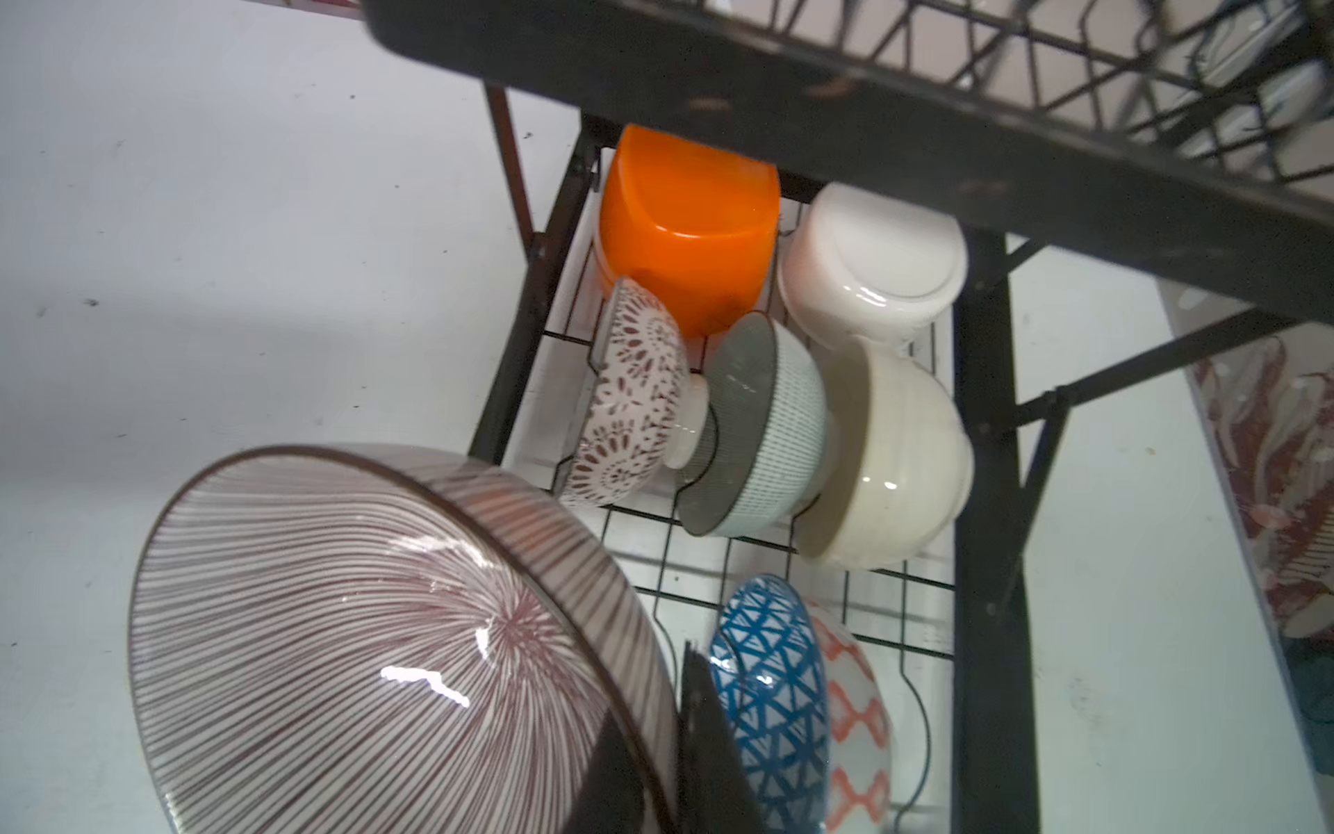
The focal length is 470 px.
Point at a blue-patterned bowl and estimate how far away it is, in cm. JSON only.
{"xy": [766, 667], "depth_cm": 18.2}
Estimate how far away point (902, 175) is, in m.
0.075
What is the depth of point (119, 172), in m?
0.314
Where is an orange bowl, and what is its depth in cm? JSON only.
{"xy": [688, 224], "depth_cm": 23.5}
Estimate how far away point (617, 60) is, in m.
0.068
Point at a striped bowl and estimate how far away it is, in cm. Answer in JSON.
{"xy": [396, 661], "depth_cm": 12.4}
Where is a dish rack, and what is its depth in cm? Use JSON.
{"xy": [1160, 163], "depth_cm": 6.8}
